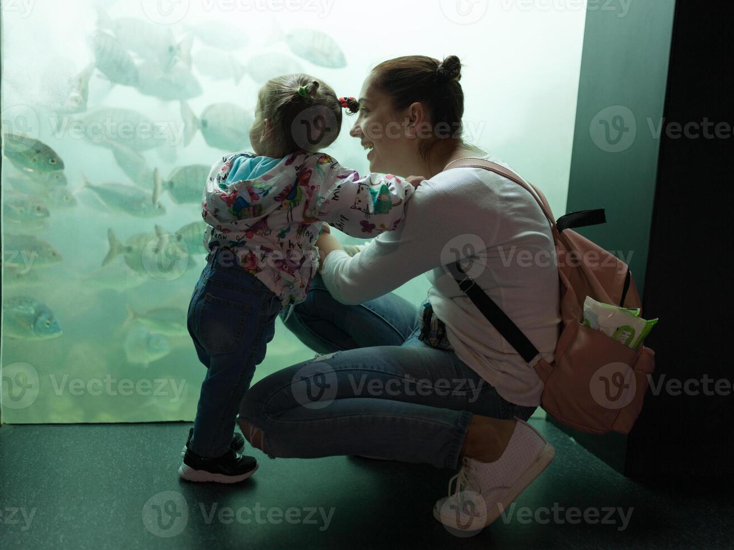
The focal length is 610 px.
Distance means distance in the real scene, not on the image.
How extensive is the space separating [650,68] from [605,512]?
1.23 m

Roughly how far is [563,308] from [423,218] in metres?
0.39

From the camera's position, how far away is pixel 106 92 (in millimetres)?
2028

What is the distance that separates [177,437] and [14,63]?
1301 mm

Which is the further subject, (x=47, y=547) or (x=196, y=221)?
(x=196, y=221)

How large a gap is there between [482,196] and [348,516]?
836 mm

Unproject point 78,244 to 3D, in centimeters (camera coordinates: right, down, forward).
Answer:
(-98, -10, 207)

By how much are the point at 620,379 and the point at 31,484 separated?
1.49 meters

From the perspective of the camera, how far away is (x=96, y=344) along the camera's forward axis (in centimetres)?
213

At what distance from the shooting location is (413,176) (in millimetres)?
1442

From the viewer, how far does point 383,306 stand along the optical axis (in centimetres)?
179

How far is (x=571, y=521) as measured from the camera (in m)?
1.55

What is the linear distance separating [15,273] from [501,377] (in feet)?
5.24

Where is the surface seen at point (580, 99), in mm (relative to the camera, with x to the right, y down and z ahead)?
(728, -601, 2113)

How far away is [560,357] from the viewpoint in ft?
4.60

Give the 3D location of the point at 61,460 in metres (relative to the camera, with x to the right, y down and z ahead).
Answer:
(-0.87, 0.53, 1.74)

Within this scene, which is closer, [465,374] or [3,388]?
[465,374]

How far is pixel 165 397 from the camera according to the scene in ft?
7.14

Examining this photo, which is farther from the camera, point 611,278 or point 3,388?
point 3,388

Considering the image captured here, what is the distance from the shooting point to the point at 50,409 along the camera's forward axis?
2.03 meters

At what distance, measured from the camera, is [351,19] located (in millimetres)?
2189
